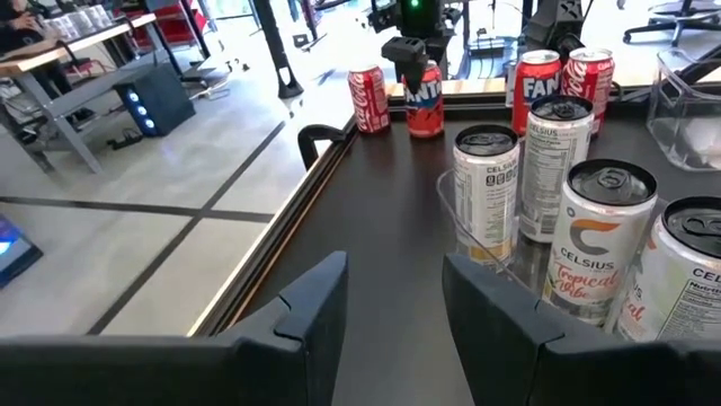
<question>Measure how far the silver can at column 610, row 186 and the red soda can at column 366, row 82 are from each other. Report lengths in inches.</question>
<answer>around 19.0 inches</answer>
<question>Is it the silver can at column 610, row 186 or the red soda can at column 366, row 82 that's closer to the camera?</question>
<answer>the silver can</answer>
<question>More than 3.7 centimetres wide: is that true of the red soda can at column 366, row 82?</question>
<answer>yes</answer>
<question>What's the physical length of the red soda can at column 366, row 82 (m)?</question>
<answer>around 0.123 metres</answer>
